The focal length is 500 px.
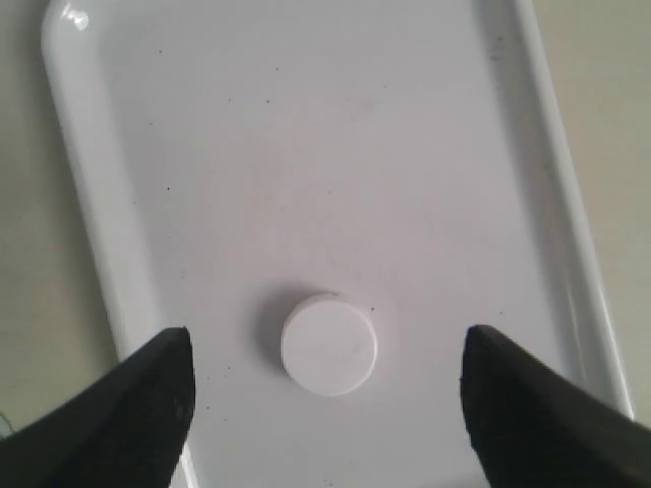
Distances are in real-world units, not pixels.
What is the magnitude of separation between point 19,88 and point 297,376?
0.170m

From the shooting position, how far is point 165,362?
0.327ft

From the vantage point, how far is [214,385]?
0.214 meters

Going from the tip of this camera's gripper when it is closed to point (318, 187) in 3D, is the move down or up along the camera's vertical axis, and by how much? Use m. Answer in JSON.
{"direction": "up", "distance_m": 0.049}

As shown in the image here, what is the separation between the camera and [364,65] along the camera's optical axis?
213 mm

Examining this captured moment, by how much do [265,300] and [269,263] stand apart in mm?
16

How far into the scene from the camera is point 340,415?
21.3 centimetres

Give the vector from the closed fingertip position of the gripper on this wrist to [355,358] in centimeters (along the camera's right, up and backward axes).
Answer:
(1.2, -2.2, -8.9)

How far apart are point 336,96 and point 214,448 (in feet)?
0.520

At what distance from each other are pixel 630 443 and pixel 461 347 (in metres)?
0.143

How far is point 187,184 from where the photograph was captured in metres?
0.214

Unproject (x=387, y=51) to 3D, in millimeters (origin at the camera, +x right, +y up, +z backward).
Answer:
(27, 73, -213)

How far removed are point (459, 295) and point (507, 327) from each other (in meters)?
0.024

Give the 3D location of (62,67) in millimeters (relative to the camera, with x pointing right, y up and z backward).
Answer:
(-108, 65, -210)

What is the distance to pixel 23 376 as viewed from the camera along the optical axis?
8.49 inches

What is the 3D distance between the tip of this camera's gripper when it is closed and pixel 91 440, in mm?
59

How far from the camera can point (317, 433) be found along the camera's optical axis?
214mm

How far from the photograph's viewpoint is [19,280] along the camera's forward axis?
21.5 cm

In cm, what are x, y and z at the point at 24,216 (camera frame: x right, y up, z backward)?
(-12.7, 0.3, -21.5)

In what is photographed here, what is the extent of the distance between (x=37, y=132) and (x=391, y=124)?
15.1 centimetres

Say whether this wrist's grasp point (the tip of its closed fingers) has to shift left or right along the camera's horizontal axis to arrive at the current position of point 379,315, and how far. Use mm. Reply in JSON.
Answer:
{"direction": "right", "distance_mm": 22}

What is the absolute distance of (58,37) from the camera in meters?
0.210
